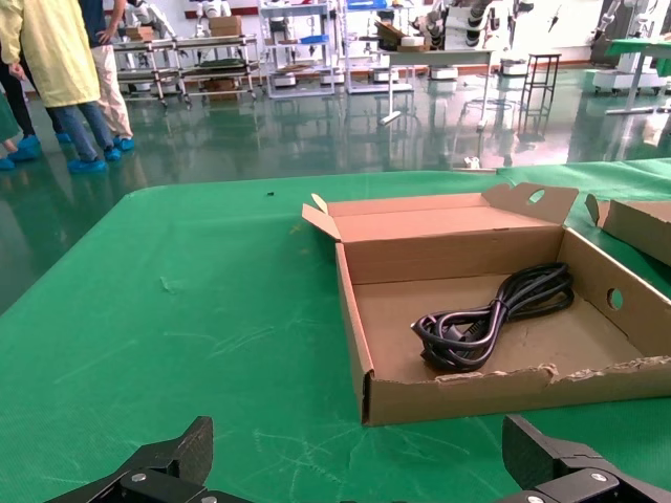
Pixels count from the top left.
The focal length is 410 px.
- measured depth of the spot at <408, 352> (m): 0.4
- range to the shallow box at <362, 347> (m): 0.3
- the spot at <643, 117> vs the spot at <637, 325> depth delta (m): 3.1
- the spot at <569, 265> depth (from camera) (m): 0.4
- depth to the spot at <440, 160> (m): 2.7
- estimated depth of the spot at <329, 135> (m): 3.3
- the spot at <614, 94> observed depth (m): 4.2
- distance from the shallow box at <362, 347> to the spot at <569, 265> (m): 0.3
